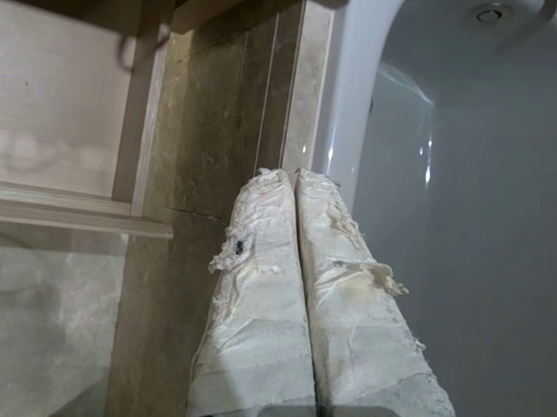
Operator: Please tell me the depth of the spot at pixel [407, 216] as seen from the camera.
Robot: 124.5 centimetres
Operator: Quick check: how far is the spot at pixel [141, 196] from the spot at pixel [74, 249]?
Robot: 38.2 centimetres
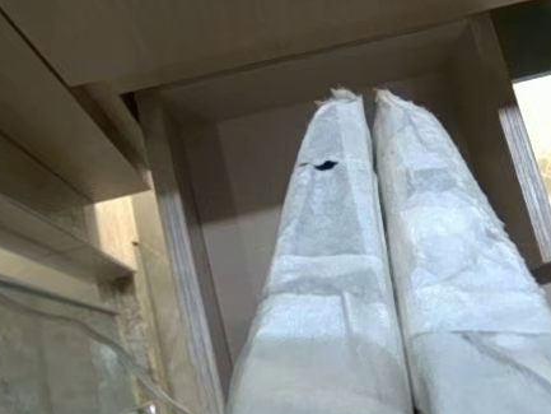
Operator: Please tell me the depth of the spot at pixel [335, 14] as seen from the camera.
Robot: 48.4 centimetres
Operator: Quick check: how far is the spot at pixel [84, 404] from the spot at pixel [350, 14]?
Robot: 40.0 centimetres
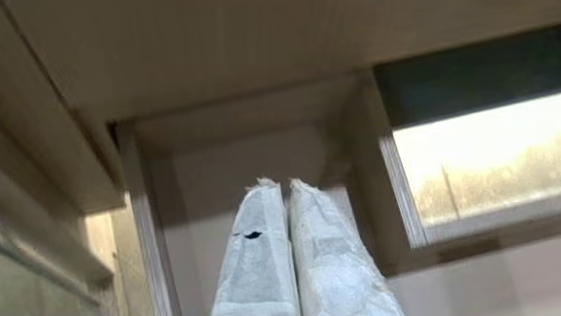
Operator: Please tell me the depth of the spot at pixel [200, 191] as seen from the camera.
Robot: 72.7 centimetres
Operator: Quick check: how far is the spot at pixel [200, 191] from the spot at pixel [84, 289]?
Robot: 22.4 centimetres
